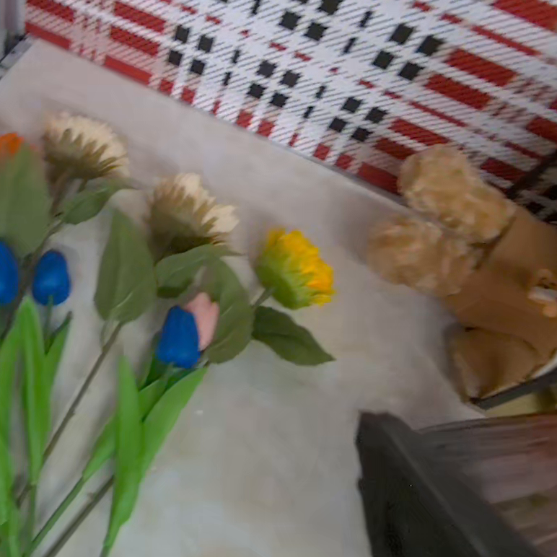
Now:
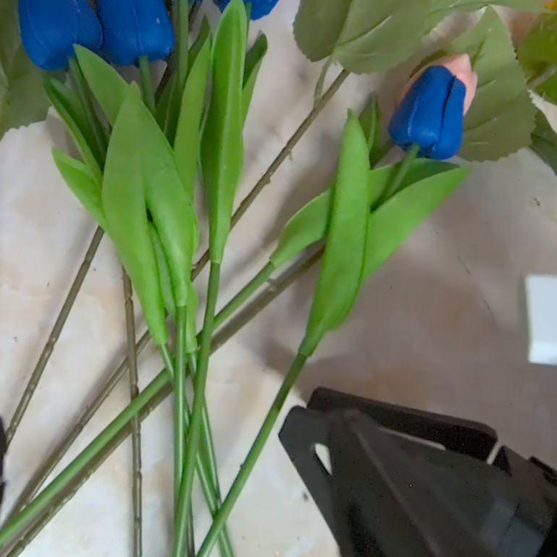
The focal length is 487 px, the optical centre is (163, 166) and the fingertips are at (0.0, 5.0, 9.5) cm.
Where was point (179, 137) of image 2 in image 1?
out of view
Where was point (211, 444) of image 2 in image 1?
out of view
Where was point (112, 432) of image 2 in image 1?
out of view
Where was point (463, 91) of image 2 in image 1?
[194, 319]
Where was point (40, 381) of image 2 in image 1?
out of view
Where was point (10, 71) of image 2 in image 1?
out of view
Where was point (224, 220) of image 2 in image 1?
[37, 451]
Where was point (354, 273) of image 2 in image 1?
[134, 472]
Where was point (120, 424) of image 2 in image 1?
out of view
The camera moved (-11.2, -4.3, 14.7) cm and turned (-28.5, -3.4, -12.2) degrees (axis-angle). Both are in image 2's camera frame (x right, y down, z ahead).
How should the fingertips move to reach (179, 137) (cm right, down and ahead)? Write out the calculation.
In image 1: out of view, so can't triangulate
Estimated depth ≈ 21.2 cm
Right of the camera = (x − centre x) × depth ÷ focal length = (179 − 163) × 21.2 ÷ 487 = 0.7 cm
Down from the camera = (y − centre y) × depth ÷ focal length = (137 − 166) × 21.2 ÷ 487 = -1.3 cm
From the fingertips = (right, down, depth) − fingertips = (0.7, -1.3, 21.2) − (0.0, 5.0, 9.5) = (0.7, -6.3, 11.7) cm
Between the fingers? no
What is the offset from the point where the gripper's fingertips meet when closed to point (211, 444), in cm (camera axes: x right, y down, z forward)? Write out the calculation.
In image 1: out of view, so can't triangulate
Estimated depth ≈ 23.0 cm
Right of the camera ≈ 2.2 cm
Down from the camera ≈ 12.3 cm
From the fingertips = (right, down, depth) − fingertips = (2.2, 12.3, 23.0) − (0.0, 5.0, 9.5) = (2.2, 7.3, 13.5) cm
Between the fingers? no
